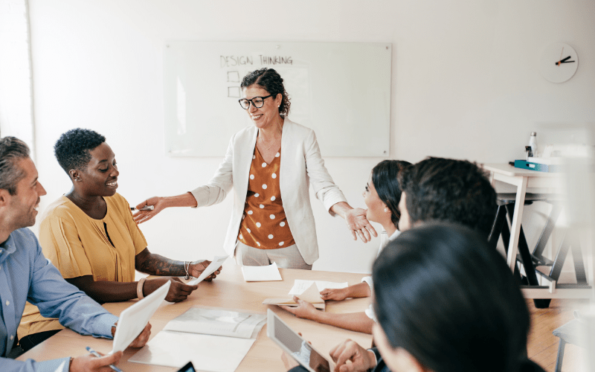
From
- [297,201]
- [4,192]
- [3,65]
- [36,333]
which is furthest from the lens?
[3,65]

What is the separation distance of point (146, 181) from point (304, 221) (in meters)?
1.93

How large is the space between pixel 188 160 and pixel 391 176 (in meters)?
2.31

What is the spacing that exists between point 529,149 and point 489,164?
336mm

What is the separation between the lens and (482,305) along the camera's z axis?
0.48 m

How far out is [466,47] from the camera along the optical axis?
334 cm

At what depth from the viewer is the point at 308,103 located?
11.2 ft

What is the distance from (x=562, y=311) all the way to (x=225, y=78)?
10.6ft

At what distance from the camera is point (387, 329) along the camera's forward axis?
0.56 metres

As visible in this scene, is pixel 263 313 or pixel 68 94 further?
pixel 68 94

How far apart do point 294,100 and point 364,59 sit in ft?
2.17

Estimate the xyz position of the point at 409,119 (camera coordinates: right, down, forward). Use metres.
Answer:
(0.95, -0.56, 3.43)

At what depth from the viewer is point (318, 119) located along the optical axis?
342cm

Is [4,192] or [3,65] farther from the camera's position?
[3,65]

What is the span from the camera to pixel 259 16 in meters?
3.32

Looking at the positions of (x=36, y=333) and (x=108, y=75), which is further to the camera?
(x=108, y=75)

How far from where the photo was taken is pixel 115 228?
173 cm

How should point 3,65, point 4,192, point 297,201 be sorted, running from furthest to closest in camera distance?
1. point 3,65
2. point 297,201
3. point 4,192

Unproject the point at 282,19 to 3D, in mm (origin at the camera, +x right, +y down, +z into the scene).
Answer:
(-125, -1361, 3314)

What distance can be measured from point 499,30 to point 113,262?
10.9 ft

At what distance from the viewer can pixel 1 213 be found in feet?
3.85

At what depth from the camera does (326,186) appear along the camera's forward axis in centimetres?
220

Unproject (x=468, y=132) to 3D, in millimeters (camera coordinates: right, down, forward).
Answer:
(1452, -459, 3443)
